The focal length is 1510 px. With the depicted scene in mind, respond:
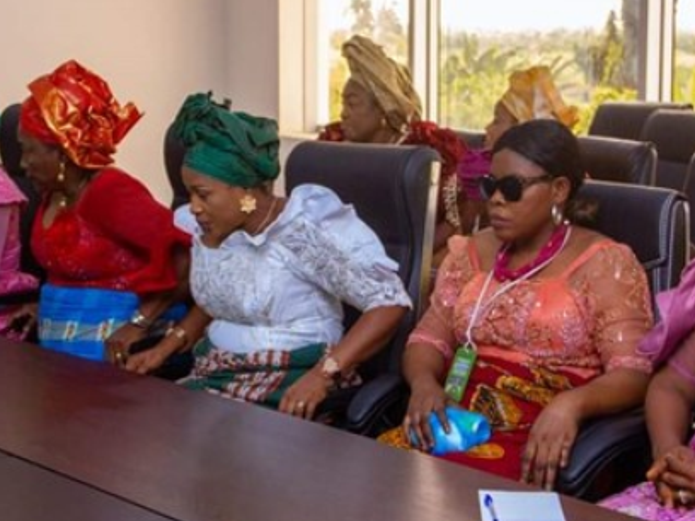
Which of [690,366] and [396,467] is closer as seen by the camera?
[396,467]

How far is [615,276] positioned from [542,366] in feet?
0.77

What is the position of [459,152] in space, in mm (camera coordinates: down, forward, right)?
(-348, 4856, 358)

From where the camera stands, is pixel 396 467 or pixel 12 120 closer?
pixel 396 467

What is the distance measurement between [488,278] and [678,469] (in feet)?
2.28

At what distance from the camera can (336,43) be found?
832 centimetres

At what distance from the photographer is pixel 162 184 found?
8.44 m

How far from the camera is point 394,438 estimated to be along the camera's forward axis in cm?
313

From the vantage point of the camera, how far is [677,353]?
286 centimetres

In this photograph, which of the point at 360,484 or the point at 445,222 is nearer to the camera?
the point at 360,484

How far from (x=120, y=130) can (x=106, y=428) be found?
1.47 m

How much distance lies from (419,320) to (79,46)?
505cm

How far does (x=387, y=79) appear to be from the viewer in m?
5.28

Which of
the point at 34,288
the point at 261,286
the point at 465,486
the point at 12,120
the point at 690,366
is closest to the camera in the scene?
the point at 465,486

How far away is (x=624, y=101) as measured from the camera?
6.77 meters

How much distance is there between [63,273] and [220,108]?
2.48 feet

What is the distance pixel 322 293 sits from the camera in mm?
3400

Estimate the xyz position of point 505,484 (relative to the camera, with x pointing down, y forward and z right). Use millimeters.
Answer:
(314, 2142, 221)

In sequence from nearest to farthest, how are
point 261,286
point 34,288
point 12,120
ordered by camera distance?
point 261,286 → point 34,288 → point 12,120

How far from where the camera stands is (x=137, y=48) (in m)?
8.20

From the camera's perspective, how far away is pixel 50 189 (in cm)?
384

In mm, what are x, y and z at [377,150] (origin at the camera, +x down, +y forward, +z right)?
(-259, 3561, 70)

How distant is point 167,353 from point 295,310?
0.38 m
